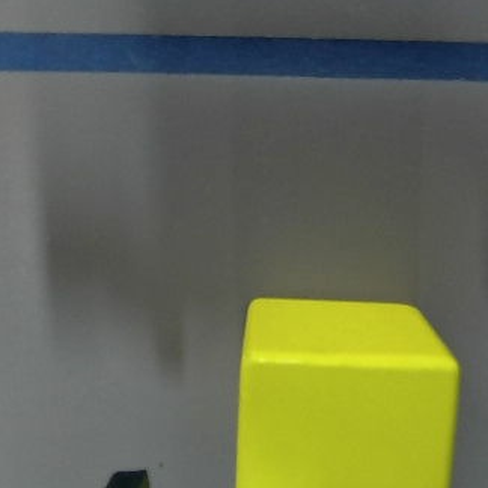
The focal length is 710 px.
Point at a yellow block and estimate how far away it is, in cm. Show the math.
Location: (350, 383)
Opposite edges: (238, 423), (452, 432)
Span in the image = √((452 - 238)² + (432 - 423)²) = 214 px
Actual span ≈ 5.0 cm
Distance from the camera = focal length · actual span / span in the image = 710 · 5.0 / 214 = 16.6 cm
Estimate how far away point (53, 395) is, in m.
0.210
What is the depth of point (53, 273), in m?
0.203
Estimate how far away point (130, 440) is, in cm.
21.5
